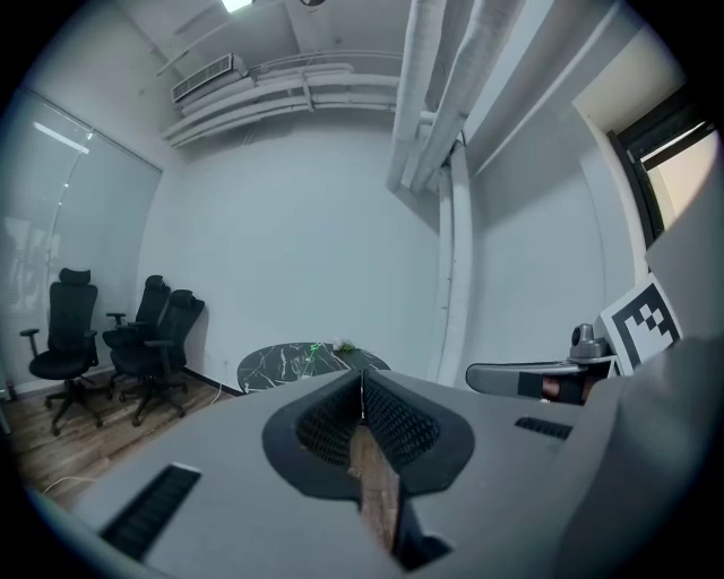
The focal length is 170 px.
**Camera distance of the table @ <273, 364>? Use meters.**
0.801m

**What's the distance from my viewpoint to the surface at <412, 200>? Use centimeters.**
134.9cm

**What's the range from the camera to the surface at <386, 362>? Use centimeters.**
129.6cm

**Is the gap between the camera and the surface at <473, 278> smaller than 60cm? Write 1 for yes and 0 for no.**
0

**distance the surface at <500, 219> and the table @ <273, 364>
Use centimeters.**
144.6cm

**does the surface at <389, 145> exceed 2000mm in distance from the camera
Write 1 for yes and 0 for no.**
0

